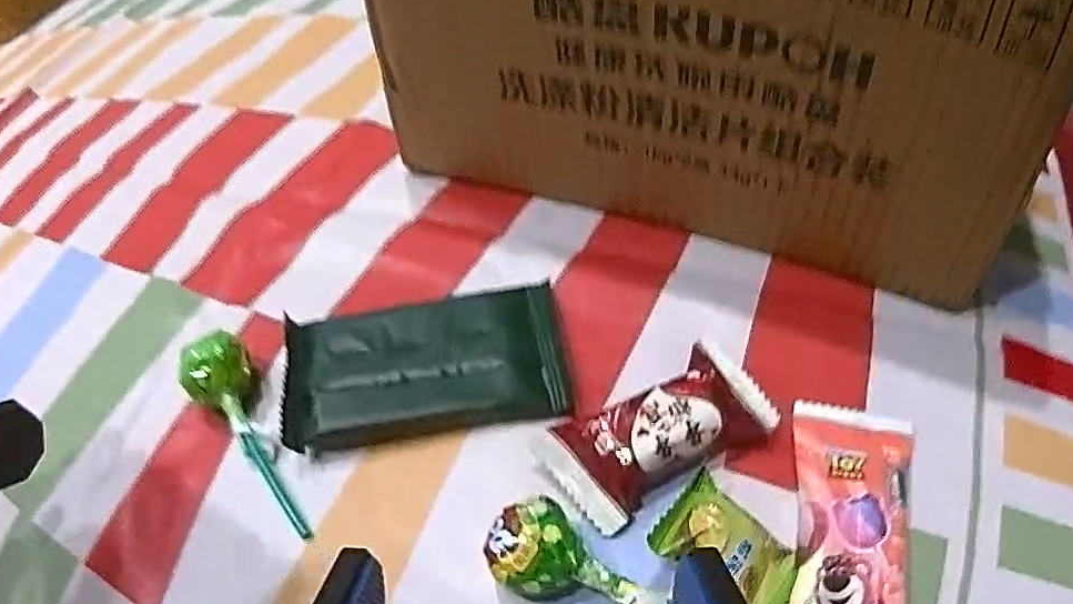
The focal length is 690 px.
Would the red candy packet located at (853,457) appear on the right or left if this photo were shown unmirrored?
Right

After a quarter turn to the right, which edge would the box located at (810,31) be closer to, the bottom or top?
Bottom

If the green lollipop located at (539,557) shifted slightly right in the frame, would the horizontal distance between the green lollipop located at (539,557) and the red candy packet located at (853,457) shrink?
Yes

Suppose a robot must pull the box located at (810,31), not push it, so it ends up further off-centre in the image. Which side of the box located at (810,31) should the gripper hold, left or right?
Right

